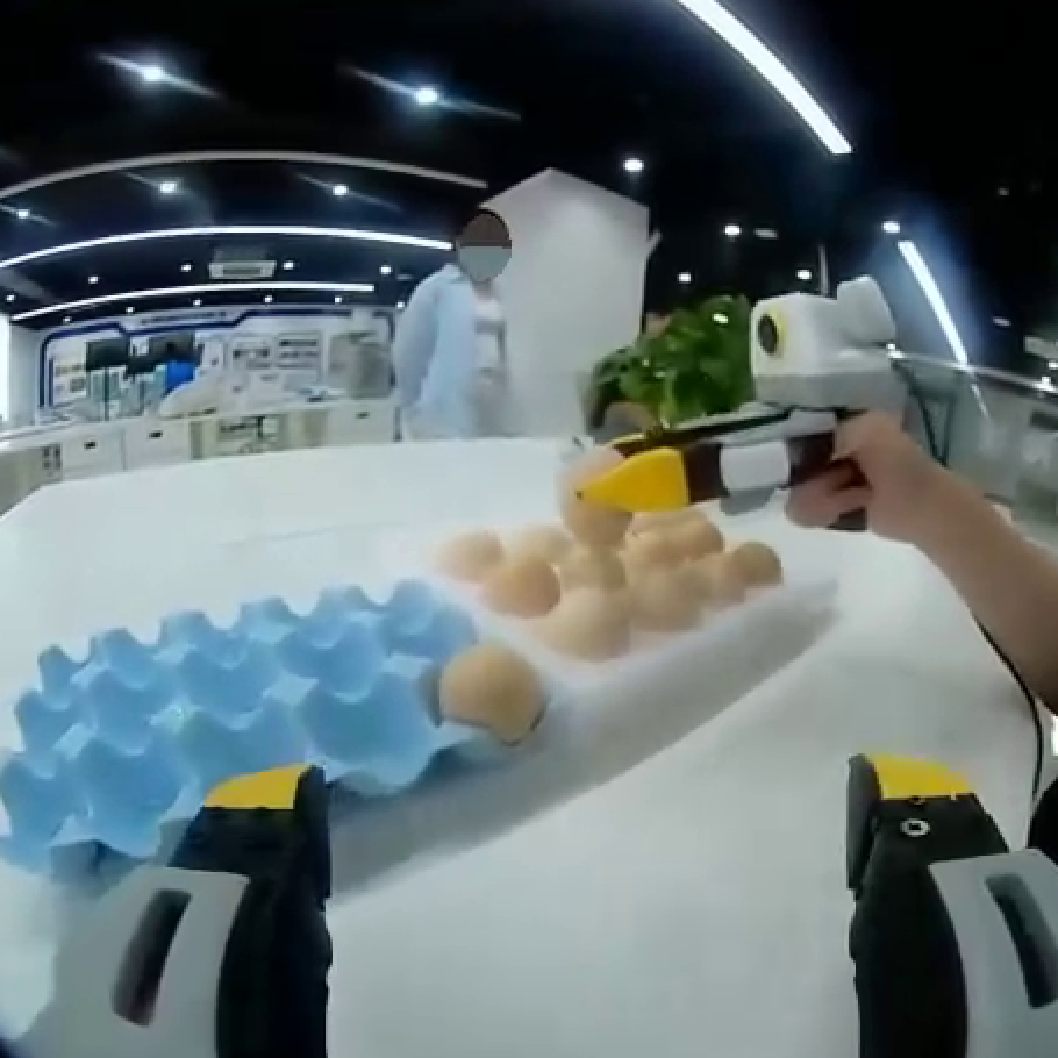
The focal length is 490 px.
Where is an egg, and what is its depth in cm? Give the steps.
Pixel: (489, 682)
Edges: (442, 670), (542, 710)
Size in the image = √((542 - 442)² + (710 - 670)²) = 108 px
True size ≈ 3.9 cm
Depth = focal length · true size / size in the image = 490 · 3.9 / 108 = 17.7 cm
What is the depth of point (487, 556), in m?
0.291
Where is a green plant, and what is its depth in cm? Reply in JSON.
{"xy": [684, 373], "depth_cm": 75.3}
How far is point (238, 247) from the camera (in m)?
3.933
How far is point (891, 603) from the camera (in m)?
0.370
